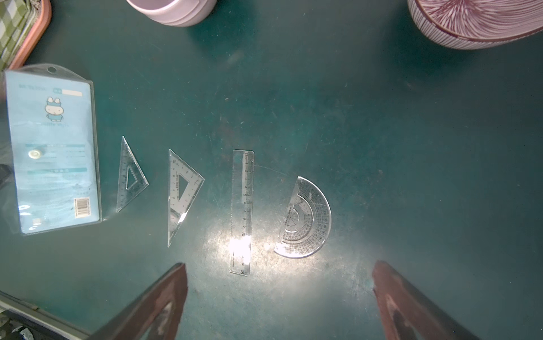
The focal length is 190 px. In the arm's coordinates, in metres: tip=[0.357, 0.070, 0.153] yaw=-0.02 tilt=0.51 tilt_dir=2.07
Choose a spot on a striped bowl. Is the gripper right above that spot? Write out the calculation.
Striped bowl: at (476, 21)
Going straight down, the gripper lands at: (308, 208)
Error right in the picture ~ 0.130 m
Error up in the picture ~ 0.152 m
Picture right, in the arm's axes = (cos(yaw), sin(yaw)) = (cos(-0.02), sin(-0.02)) = (1.000, -0.020)
Picture up, in the arm's axes = (-sin(yaw), cos(yaw)) = (0.020, 1.000)
Move = error right * picture right + error up * picture up = 0.130 * (1.000, -0.020) + 0.152 * (0.020, 1.000) = (0.133, 0.149) m
Goal = tip + move = (0.357, 0.070) + (0.133, 0.149) = (0.490, 0.219) m
Distance to move = sqrt(0.133**2 + 0.149**2) = 0.200 m
Lined up (within 0.02 m)? 0.200 >= 0.02, so no
